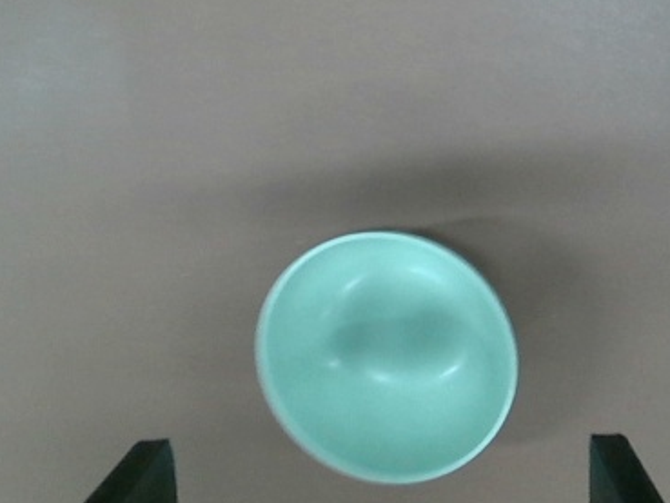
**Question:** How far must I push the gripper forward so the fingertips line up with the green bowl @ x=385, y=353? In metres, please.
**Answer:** 0.234

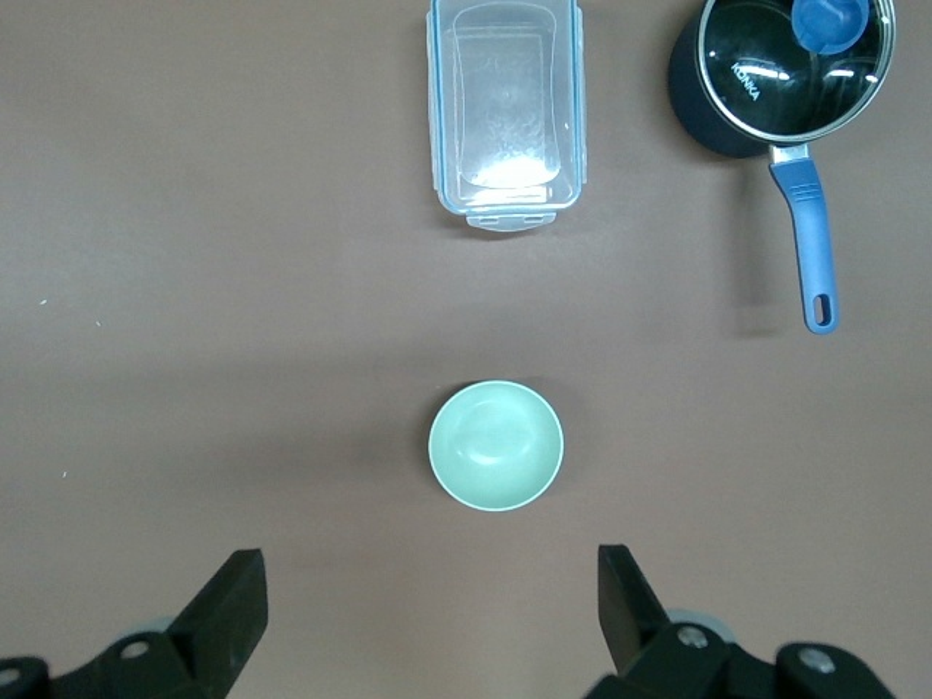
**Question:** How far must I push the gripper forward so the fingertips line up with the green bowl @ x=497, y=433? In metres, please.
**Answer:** 0.435

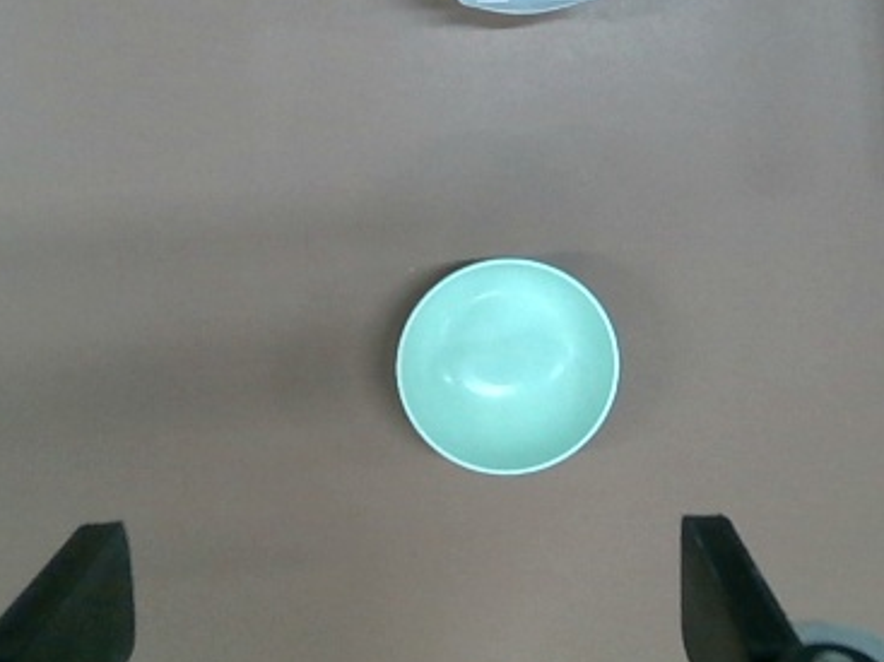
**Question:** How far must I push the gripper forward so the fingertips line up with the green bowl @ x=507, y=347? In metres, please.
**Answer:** 0.436

